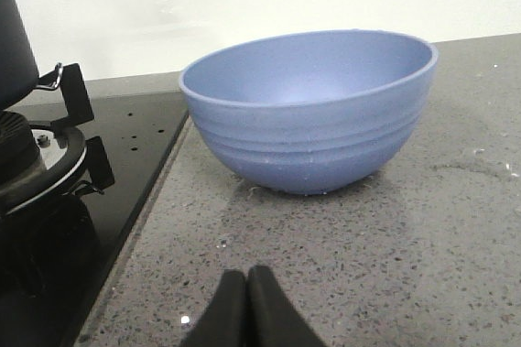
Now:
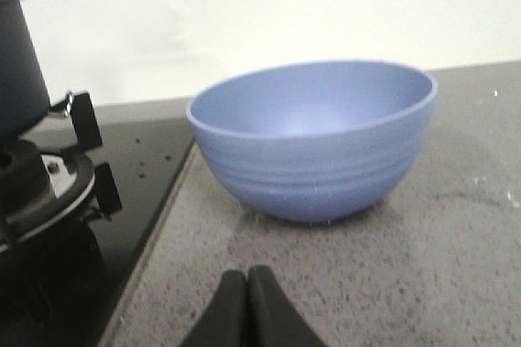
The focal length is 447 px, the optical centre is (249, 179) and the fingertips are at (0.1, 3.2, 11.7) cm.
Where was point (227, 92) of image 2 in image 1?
[222, 62]
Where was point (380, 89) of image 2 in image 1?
[379, 58]
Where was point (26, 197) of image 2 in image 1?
[15, 170]
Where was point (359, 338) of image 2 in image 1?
[354, 305]
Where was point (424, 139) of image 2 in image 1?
[422, 111]
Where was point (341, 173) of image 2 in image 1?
[337, 142]
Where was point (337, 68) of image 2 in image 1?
[335, 37]
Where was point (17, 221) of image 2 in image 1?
[7, 193]
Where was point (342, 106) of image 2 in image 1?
[340, 75]
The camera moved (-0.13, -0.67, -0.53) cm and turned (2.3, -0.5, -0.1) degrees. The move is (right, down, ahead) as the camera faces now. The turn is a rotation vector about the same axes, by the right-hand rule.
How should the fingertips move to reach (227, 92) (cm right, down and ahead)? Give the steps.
Match in image 1: (222, 62)
Lens distortion: small, but the point shifts too little to triangulate reliably
Estimated depth ≈ 32.5 cm
Right of the camera = (x - centre x) * depth / focal length = (227 - 249) * 32.5 / 447 = -1.6 cm
Down from the camera = (y - centre y) * depth / focal length = (92 - 179) * 32.5 / 447 = -6.3 cm
From the fingertips = (right, down, depth) - fingertips = (-1.6, -6.3, 32.5) - (0.1, 3.2, 11.7) = (-1.7, -9.5, 20.8) cm
Between the fingers? no
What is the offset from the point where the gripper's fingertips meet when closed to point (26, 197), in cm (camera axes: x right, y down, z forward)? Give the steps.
Match in image 1: (15, 170)
Lens distortion: small, but the point shifts too little to triangulate reliably
Estimated depth ≈ 32.3 cm
Right of the camera = (x - centre x) * depth / focal length = (26 - 249) * 32.3 / 447 = -16.1 cm
Down from the camera = (y - centre y) * depth / focal length = (197 - 179) * 32.3 / 447 = 1.3 cm
From the fingertips = (right, down, depth) - fingertips = (-16.1, 1.3, 32.3) - (0.1, 3.2, 11.7) = (-16.2, -1.9, 20.6) cm
Between the fingers? no
